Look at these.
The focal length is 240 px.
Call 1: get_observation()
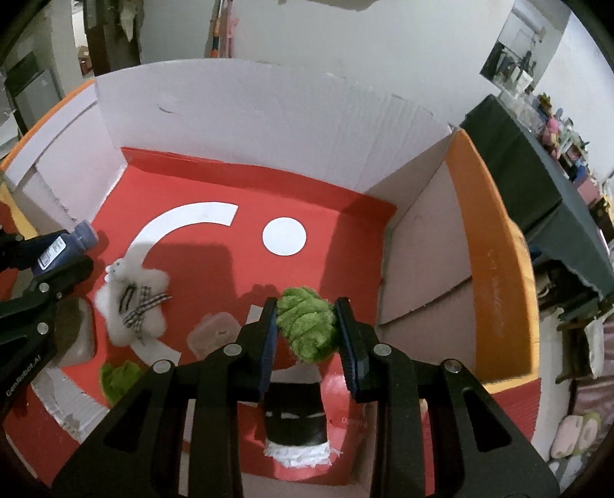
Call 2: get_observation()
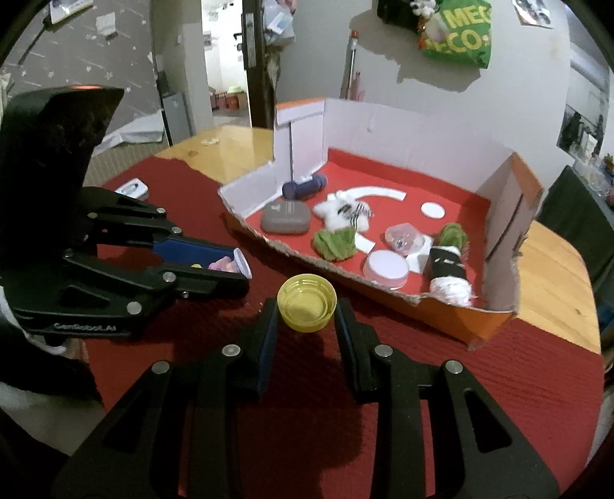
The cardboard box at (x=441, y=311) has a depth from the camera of 13 cm.
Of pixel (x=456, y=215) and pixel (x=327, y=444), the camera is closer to pixel (x=327, y=444).
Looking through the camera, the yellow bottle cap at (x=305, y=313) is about 12 cm away.
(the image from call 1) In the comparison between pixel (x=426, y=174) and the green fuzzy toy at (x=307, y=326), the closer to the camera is the green fuzzy toy at (x=307, y=326).
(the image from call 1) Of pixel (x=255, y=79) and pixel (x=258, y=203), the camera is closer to pixel (x=255, y=79).
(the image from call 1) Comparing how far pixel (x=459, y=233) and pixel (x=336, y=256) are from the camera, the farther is pixel (x=336, y=256).
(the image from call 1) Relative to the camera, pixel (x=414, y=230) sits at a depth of 15 cm.
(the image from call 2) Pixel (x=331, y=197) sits 27 cm from the camera.
